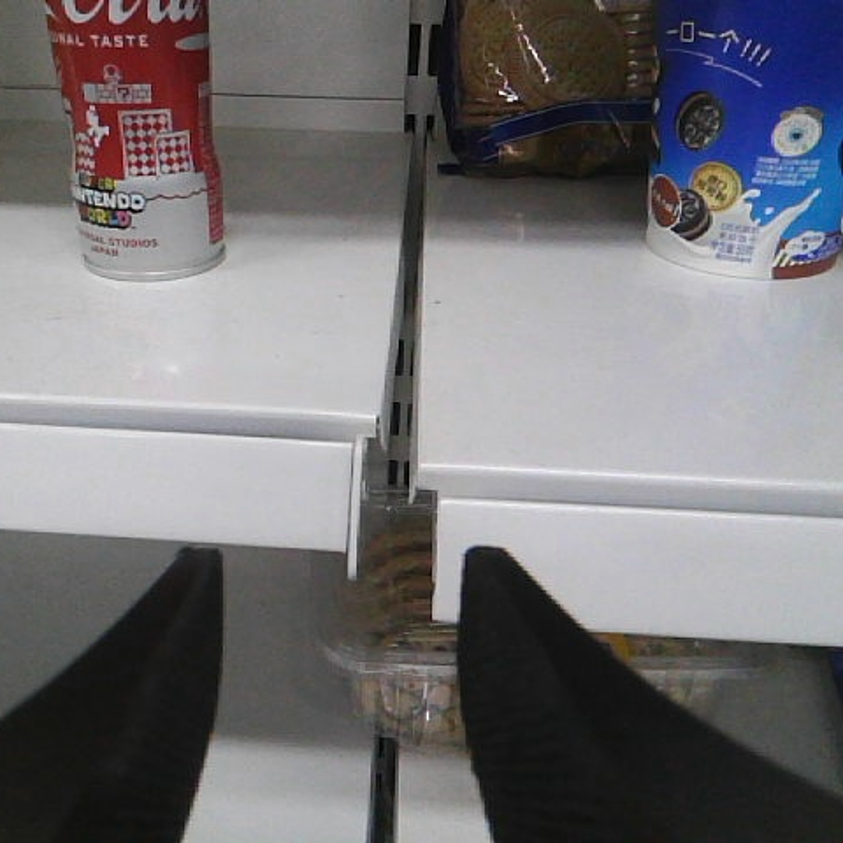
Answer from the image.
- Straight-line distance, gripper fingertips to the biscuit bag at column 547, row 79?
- ~33.8 centimetres.
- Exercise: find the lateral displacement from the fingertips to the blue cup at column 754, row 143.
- 13.4 centimetres right.
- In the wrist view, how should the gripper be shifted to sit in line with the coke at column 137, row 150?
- 6.5 centimetres left, 4.4 centimetres up.
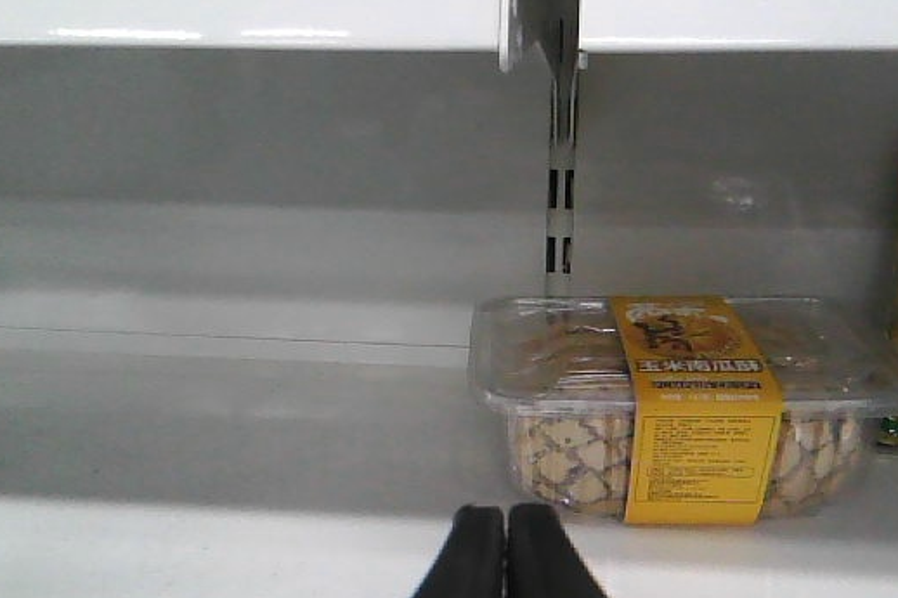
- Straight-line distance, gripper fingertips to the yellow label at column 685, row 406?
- ~31.9 centimetres.
